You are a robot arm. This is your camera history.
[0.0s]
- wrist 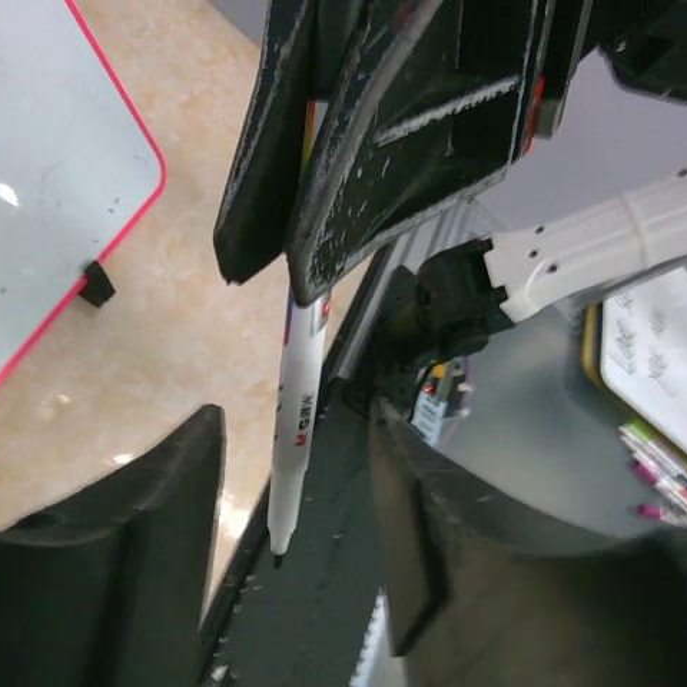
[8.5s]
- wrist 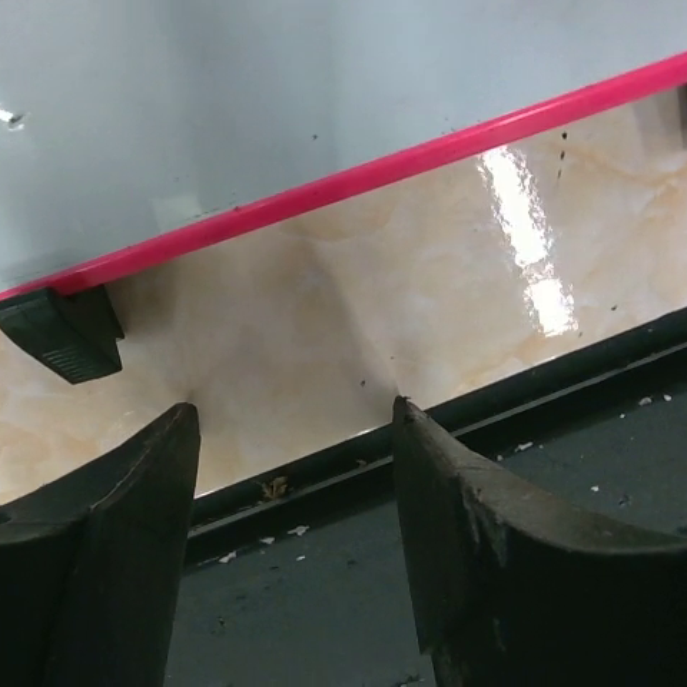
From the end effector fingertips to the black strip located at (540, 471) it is seven centimetres.
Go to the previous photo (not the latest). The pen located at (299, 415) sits fourteen centimetres from the camera.
